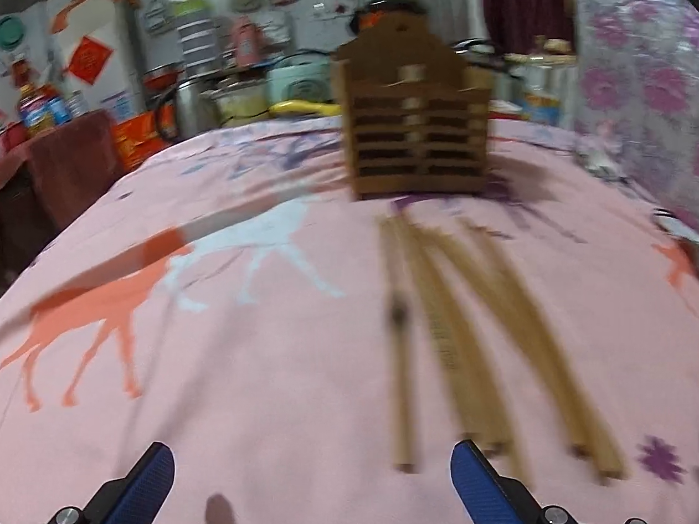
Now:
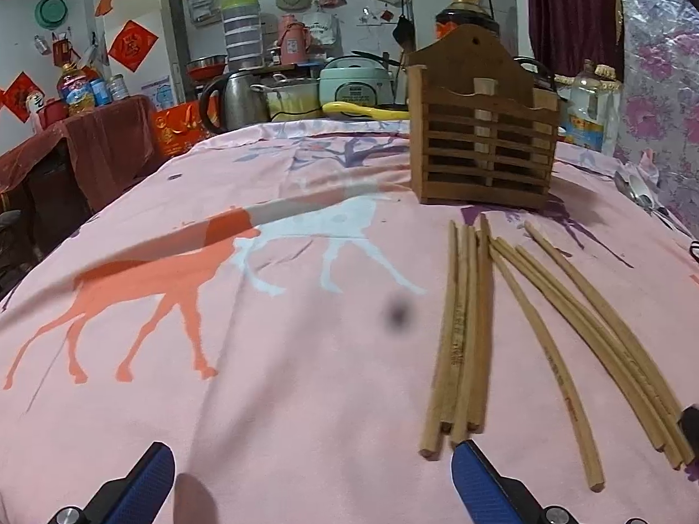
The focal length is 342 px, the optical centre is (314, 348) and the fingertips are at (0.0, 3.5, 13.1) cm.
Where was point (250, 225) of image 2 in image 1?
[184, 242]
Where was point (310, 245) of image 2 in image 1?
[237, 257]
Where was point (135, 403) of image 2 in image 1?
[79, 426]
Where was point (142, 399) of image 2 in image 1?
[84, 422]
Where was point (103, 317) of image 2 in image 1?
[54, 345]
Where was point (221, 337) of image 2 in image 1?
[149, 358]
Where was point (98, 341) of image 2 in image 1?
[50, 369]
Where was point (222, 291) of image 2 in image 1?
[153, 312]
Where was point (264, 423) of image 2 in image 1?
[179, 438]
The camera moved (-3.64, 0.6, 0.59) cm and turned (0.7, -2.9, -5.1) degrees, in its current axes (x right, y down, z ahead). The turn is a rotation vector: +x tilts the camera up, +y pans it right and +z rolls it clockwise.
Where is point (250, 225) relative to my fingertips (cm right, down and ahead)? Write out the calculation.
In image 1: (184, 242)
Lens distortion: too large to triangulate
Estimated depth ≈ 27.5 cm
Right of the camera ≈ -5.4 cm
Down from the camera ≈ -10.6 cm
Offset = (right, down, depth) − fingertips = (-5.4, -10.6, 27.5) − (0.0, 3.5, 13.1) = (-5.4, -14.1, 14.4) cm
Between the fingers? no
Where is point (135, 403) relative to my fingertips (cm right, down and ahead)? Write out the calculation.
In image 1: (79, 426)
Lens distortion: too large to triangulate
Estimated depth ≈ 15.2 cm
Right of the camera ≈ -8.9 cm
Down from the camera ≈ 2.7 cm
Offset = (right, down, depth) − fingertips = (-8.9, 2.7, 15.2) − (0.0, 3.5, 13.1) = (-8.9, -0.8, 2.1) cm
Between the fingers? no
